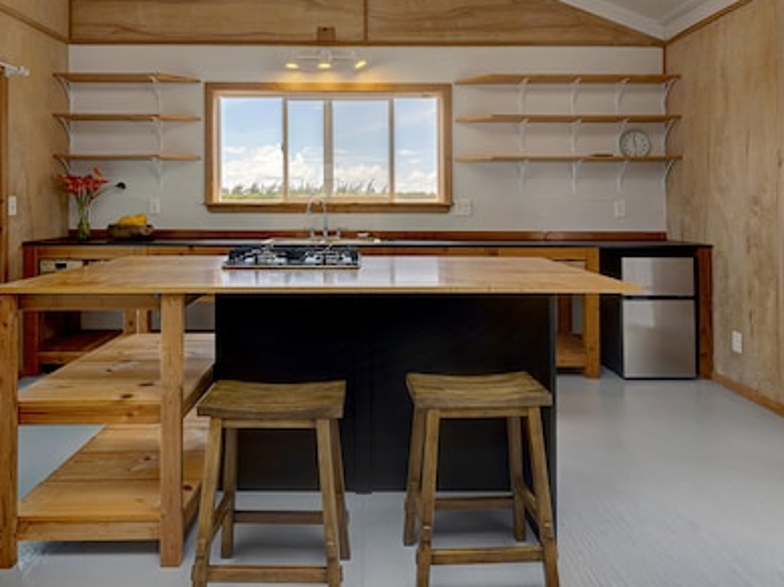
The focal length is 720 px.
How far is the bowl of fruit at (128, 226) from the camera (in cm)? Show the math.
Edges: (107, 226), (153, 226)
Physical span ≈ 34.1 cm
Span in the image = 153 - 107 = 46 px
Distance from the camera = focal length · physical span / span in the image = 720 · 34.1 / 46 = 533.7 cm
